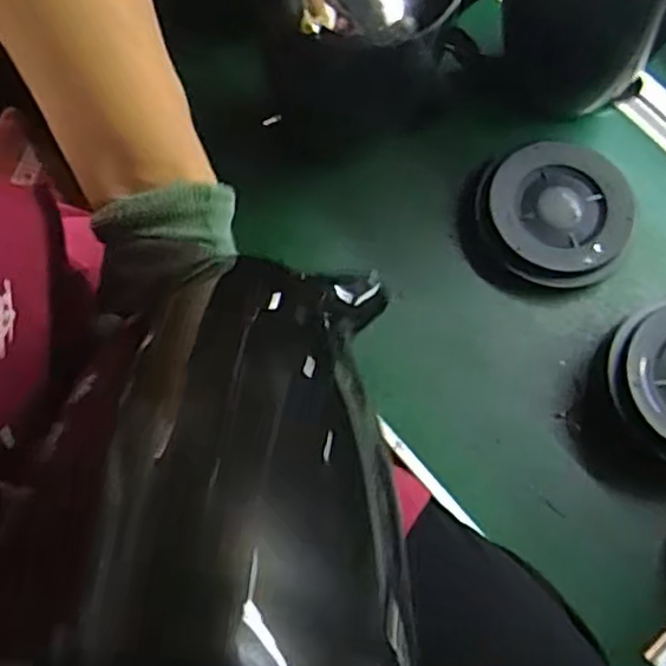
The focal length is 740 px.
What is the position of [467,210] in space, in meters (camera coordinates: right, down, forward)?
(0.106, -0.097, 0.589)

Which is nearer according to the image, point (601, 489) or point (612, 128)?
point (601, 489)

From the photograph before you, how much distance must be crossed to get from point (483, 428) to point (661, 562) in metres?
0.150

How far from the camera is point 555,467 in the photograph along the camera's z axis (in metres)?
0.538

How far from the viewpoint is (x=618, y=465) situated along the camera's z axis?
1.762 ft

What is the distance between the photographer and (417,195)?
0.602 m

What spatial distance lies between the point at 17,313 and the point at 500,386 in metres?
0.364

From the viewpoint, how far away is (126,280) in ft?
1.098

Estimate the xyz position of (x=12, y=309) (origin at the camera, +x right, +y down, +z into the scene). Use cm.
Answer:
(-13.2, -1.0, 30.4)

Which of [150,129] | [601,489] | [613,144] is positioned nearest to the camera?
[150,129]

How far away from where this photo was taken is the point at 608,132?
2.013ft

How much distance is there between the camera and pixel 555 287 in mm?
573

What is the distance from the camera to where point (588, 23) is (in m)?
0.548

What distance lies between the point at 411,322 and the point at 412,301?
1.7cm

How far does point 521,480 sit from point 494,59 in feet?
1.120

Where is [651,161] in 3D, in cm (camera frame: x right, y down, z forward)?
(26.2, -14.2, 61.6)

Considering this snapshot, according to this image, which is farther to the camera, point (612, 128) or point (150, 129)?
point (612, 128)

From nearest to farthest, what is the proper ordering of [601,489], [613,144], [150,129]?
[150,129] → [601,489] → [613,144]

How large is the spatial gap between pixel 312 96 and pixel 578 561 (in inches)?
16.42

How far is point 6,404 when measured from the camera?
1.008ft

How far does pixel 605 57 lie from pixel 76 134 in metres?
0.421

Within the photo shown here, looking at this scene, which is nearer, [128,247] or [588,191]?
[128,247]

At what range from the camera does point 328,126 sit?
2.066 ft
